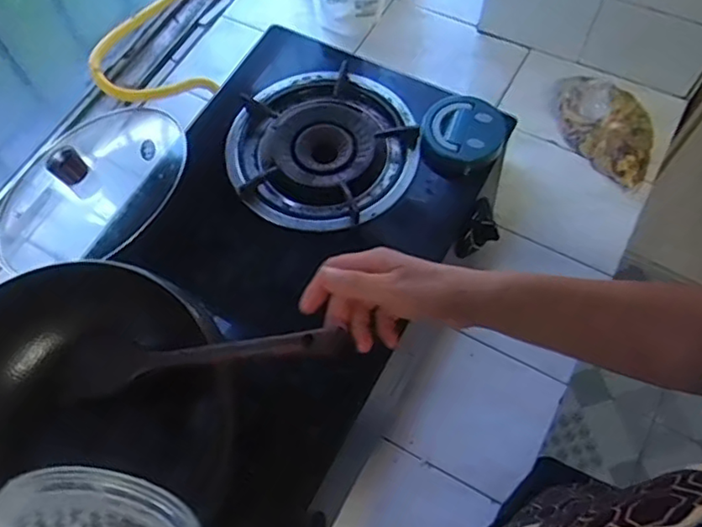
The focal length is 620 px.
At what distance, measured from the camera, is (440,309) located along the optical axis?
43.1cm

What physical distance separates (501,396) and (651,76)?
496 mm

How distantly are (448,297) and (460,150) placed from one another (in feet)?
1.053

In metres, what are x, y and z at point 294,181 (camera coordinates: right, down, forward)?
(-0.065, -0.095, 0.713)

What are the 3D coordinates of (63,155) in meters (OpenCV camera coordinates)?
(-0.330, -0.123, 0.706)

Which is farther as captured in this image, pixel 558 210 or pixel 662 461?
pixel 662 461

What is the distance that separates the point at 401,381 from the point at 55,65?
63.5 cm

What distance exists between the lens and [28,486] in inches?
11.50

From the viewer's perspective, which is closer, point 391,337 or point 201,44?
point 391,337

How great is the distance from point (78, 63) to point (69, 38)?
35 millimetres

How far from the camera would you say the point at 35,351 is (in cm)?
57.0

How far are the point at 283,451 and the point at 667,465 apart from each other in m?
1.108

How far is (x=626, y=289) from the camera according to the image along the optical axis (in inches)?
17.15

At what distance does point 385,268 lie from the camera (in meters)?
0.440

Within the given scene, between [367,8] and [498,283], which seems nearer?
[498,283]

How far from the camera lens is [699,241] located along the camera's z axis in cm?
119.9

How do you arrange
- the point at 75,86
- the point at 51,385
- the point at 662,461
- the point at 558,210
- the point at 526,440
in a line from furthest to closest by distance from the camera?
the point at 662,461, the point at 75,86, the point at 558,210, the point at 526,440, the point at 51,385

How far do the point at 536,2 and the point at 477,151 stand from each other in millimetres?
278

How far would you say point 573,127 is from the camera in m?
0.793

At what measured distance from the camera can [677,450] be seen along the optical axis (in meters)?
1.330

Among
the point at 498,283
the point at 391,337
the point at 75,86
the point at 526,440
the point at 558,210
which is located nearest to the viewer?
the point at 498,283

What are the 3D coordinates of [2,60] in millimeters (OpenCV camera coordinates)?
(-440, -255, 777)

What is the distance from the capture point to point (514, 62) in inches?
35.52
